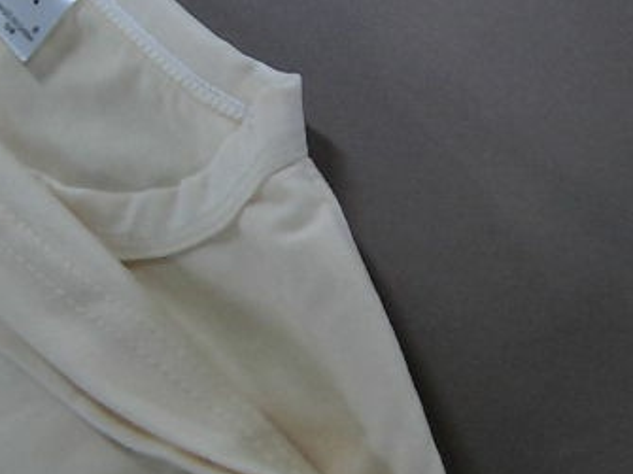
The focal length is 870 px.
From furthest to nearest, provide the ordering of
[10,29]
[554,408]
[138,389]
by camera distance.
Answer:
[10,29] > [138,389] > [554,408]

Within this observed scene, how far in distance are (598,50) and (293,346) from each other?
10.4 centimetres

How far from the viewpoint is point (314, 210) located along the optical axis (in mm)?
219

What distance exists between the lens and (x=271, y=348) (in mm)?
219

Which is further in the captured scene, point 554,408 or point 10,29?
point 10,29

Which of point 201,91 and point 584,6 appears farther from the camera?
point 201,91

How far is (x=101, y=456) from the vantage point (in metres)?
0.226

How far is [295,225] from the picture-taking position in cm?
22.0

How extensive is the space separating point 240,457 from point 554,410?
74 millimetres

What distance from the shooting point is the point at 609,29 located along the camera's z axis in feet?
0.672

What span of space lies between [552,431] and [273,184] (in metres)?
0.091

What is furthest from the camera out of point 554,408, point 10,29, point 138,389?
point 10,29

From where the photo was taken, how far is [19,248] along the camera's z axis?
0.228 metres

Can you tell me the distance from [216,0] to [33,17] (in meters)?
0.055

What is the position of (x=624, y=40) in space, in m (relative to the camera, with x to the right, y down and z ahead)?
(0.074, -0.047, 0.203)

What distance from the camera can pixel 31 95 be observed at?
0.250 m

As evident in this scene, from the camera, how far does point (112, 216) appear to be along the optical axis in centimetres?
23.6

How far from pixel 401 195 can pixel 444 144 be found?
17 mm

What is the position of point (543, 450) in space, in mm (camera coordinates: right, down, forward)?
(52, 49, 199)

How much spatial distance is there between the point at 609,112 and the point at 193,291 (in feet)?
0.370

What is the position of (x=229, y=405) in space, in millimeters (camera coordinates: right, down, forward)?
(-21, 40, 214)

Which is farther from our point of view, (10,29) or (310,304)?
(10,29)

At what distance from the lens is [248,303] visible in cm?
22.2
